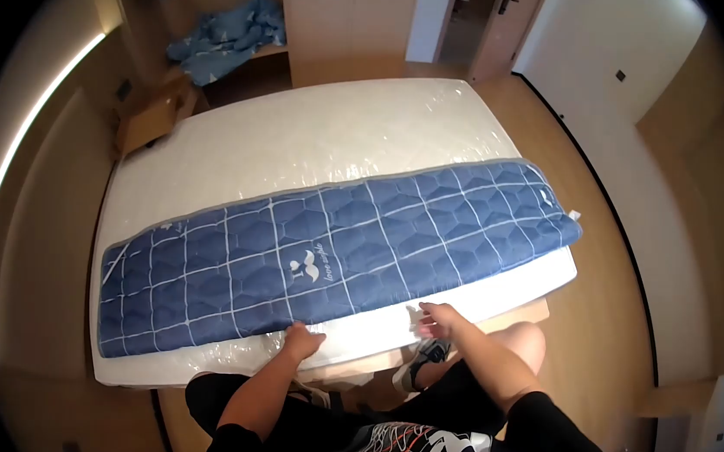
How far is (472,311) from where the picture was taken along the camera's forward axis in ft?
2.724

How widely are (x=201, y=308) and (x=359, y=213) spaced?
527mm

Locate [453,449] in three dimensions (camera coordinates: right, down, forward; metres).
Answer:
(0.100, 0.246, 0.204)

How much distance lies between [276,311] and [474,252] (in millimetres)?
574

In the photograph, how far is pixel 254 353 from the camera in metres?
0.603

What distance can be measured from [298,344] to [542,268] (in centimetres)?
83.9

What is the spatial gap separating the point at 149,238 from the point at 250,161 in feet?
1.477

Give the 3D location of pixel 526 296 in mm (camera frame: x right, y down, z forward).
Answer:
(587, 240, 795)

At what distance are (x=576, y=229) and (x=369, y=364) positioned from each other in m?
0.940

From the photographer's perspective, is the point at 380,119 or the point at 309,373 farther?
the point at 380,119

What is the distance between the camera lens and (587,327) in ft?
3.502

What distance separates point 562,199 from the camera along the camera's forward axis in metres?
1.485

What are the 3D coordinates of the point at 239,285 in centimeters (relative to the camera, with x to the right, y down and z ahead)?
(-33.3, 15.3, 65.5)

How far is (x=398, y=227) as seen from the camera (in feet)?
2.527

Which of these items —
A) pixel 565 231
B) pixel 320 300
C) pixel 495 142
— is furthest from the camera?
pixel 495 142

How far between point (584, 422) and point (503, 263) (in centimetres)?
115.9

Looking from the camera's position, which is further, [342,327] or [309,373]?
[309,373]

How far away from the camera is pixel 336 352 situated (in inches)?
25.49

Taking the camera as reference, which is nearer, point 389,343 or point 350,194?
point 389,343

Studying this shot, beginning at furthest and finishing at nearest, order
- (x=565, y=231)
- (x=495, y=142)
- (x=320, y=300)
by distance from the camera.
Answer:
(x=495, y=142) > (x=565, y=231) > (x=320, y=300)

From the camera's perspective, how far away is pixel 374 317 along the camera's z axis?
0.678m

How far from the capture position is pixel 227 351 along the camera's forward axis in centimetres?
60.0

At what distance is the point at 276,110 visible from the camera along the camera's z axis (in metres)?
0.998
